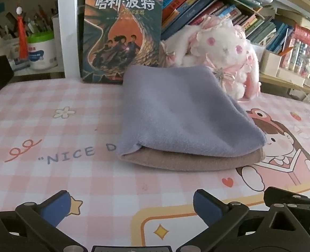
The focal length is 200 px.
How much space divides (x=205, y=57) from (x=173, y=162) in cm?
25.9

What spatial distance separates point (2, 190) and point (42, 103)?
202 mm

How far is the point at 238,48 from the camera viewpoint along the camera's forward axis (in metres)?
0.37

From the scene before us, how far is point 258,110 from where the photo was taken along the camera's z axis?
41.3cm

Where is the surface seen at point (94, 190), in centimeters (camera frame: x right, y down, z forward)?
(-6.6, 7.1, 20.5)

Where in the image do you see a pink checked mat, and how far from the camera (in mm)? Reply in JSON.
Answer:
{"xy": [30, 131], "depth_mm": 273}

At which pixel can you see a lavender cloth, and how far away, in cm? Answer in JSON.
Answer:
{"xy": [183, 117], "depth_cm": 24.7}

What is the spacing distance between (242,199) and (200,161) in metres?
0.07

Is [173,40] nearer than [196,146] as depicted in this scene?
No

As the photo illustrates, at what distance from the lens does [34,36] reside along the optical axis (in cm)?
43.8

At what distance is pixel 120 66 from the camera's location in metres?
0.40

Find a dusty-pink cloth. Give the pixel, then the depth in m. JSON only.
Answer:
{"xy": [188, 160], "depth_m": 0.232}

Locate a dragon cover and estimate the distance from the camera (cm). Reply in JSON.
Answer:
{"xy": [123, 32], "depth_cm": 37.4}

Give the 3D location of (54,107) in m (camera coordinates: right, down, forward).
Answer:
(-0.182, -0.037, 0.332)

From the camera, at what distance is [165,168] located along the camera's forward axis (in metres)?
0.23

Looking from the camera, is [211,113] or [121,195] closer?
[121,195]

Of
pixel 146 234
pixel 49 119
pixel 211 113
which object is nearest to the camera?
pixel 146 234

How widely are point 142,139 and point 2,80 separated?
1.445 feet

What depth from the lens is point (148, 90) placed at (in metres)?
0.28

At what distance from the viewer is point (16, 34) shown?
0.49 metres

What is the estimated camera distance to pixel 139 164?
22.7cm
